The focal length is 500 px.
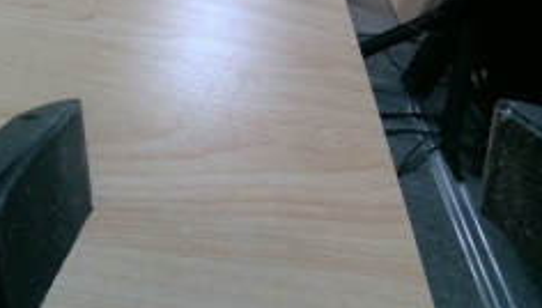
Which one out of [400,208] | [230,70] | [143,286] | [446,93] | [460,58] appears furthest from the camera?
[446,93]

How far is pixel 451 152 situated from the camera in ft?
4.04

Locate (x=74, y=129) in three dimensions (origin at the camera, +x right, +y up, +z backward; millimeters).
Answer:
(-35, 4, -89)

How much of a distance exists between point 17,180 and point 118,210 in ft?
0.58

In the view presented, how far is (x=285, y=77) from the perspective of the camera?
1.138 ft

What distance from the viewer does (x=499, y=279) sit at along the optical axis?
114.4 cm

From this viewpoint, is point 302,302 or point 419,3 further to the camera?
point 419,3

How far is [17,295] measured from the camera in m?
0.07

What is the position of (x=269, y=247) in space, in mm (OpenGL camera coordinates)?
(-1, -45, -250)

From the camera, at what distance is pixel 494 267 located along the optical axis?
116.4cm

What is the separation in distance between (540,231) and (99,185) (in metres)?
0.21

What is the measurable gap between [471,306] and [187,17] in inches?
37.69

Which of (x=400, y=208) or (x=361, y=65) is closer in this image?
(x=400, y=208)

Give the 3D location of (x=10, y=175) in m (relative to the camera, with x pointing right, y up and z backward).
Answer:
(-0.036, -0.003, -0.069)

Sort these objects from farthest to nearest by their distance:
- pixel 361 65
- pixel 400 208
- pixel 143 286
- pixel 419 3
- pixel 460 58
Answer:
pixel 419 3, pixel 460 58, pixel 361 65, pixel 400 208, pixel 143 286

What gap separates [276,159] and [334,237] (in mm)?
56

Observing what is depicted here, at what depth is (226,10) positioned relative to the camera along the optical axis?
0.39 m

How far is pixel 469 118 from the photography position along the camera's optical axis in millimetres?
1224

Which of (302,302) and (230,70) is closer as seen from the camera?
(302,302)

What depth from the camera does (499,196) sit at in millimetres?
93

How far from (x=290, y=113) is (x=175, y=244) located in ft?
0.41

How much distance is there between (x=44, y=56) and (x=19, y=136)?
247 millimetres

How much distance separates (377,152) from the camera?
1.051 ft
